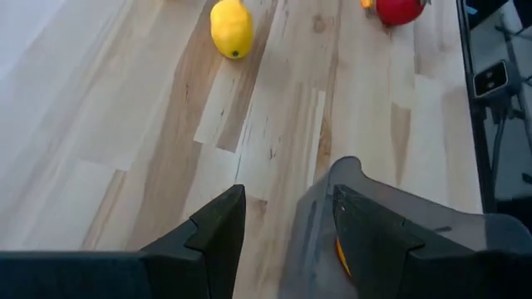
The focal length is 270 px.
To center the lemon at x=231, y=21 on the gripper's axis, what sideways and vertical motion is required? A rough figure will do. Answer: 5 cm left, then 9 cm up.
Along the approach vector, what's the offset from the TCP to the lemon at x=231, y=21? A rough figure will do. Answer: ~21 cm.
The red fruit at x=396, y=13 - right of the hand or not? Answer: Yes.
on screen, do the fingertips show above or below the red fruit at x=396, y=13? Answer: Below.
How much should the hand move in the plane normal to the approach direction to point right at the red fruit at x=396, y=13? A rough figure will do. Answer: 17 cm right, then 11 cm up.
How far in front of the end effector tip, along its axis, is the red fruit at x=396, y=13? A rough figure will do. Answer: ~33 cm.
